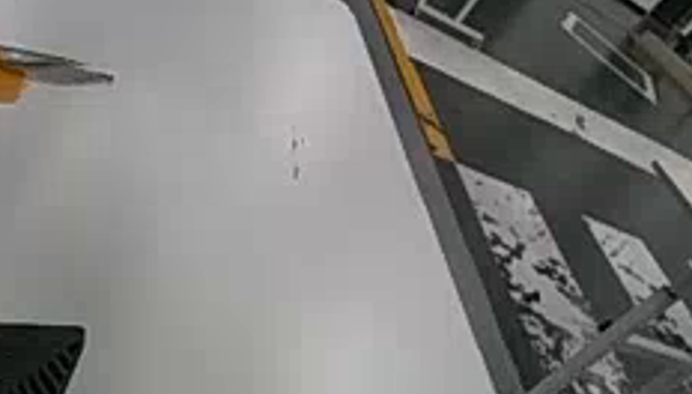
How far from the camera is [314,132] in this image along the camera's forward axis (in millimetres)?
594

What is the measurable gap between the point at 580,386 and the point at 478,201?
722 millimetres

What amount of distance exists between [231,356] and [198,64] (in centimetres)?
29.3

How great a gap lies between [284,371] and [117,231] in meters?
0.128

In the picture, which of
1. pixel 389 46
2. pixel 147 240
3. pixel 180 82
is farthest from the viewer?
pixel 389 46

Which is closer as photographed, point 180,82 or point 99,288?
point 99,288

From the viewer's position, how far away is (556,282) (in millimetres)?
2285

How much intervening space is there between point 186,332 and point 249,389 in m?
0.046

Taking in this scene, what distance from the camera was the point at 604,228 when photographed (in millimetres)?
2857

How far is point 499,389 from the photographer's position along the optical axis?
171.2 centimetres

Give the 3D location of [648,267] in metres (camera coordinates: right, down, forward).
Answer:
(1.273, 0.290, 2.811)

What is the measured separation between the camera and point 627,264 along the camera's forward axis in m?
2.728

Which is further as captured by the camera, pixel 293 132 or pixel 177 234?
pixel 293 132

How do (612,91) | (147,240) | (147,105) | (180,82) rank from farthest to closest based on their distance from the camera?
(612,91) > (180,82) > (147,105) > (147,240)

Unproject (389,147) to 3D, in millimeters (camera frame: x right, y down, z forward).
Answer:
(43, -50, 649)

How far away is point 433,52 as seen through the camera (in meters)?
3.307

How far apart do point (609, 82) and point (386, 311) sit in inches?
200.75

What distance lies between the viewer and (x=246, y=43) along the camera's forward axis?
64.4cm

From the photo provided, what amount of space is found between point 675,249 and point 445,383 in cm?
308.5

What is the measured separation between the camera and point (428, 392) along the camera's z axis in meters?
0.439

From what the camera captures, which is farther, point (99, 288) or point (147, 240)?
point (147, 240)

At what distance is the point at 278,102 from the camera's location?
59.6 centimetres

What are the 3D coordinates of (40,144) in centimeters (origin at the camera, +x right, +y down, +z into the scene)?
(-19.2, -3.3, 39.8)
